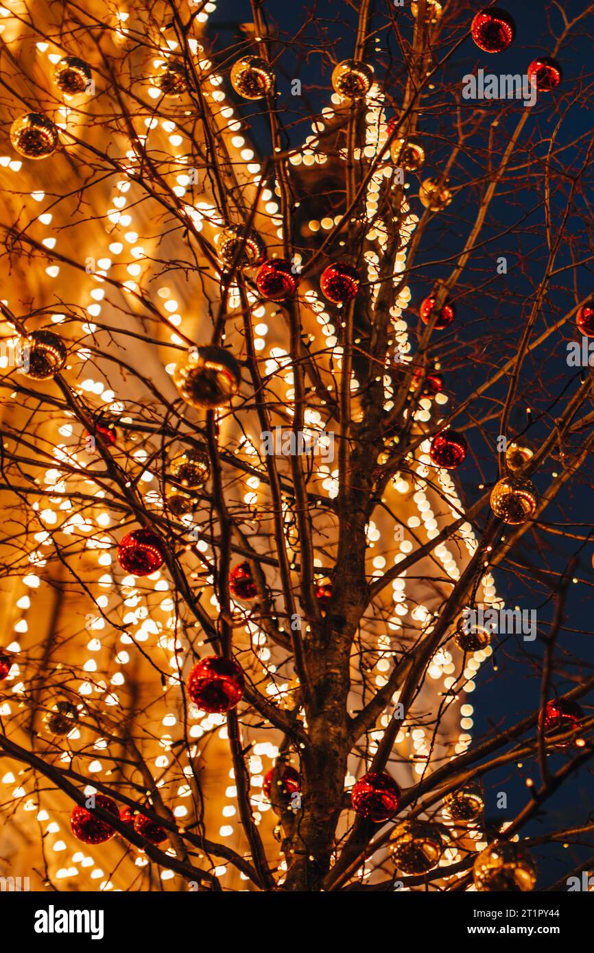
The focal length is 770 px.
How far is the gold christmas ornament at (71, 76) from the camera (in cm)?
265.4
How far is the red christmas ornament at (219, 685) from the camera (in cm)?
188.8
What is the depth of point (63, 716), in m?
2.48
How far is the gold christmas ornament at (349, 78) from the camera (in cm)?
286.5
